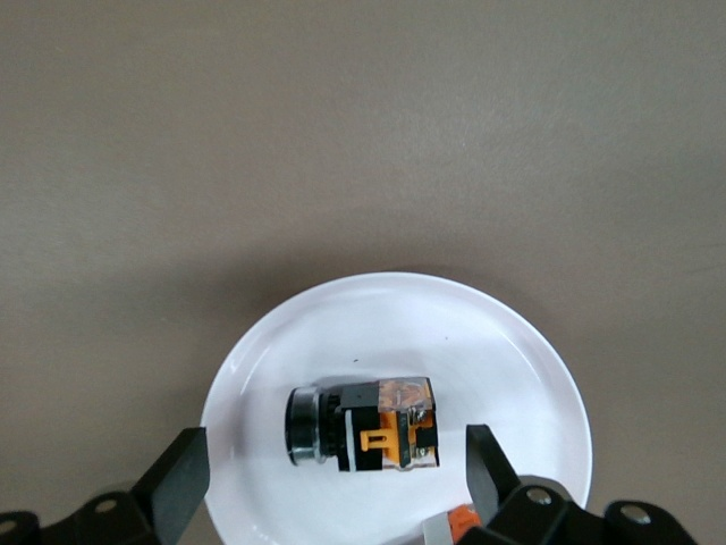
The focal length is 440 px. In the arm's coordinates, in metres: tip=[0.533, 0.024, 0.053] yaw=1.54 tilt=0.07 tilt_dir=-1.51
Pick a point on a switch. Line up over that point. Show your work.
Switch: pixel (363, 422)
Spot straight below the gripper: (344, 401)
Offset right in the picture ≈ 0.008 m
Offset up in the picture ≈ -0.009 m
Picture right, in the arm's axes = (cos(yaw), sin(yaw)) = (cos(1.54), sin(1.54)) = (0.031, 1.000)
Picture up, in the arm's axes = (-sin(yaw), cos(yaw)) = (-1.000, 0.031)
Move = offset right · picture right + offset up · picture up = 0.008 · (0.031, 1.000) + (-0.009) · (-1.000, 0.031) = (0.009, 0.008) m
Goal = tip + move = (0.533, 0.024) + (0.009, 0.008) = (0.542, 0.032) m
Length of the move = √(0.009² + 0.008²) = 0.012 m
Lined up before moving (within 0.02 m)? 0.012 < 0.02, so yes
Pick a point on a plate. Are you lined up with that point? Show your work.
Plate: pixel (453, 342)
Spot straight below the gripper: (344, 401)
Offset right in the picture ≈ 0.050 m
Offset up in the picture ≈ 0.020 m
Picture right, in the arm's axes = (cos(yaw), sin(yaw)) = (cos(1.54), sin(1.54)) = (0.031, 1.000)
Picture up, in the arm's axes = (-sin(yaw), cos(yaw)) = (-1.000, 0.031)
Move = offset right · picture right + offset up · picture up = 0.050 · (0.031, 1.000) + 0.020 · (-1.000, 0.031) = (-0.018, 0.051) m
Goal = tip + move = (0.533, 0.024) + (-0.018, 0.051) = (0.515, 0.075) m
Length of the move = √((-0.018)² + 0.051²) = 0.054 m
Lined up (within 0.02 m)? 0.054 ≥ 0.02, so no
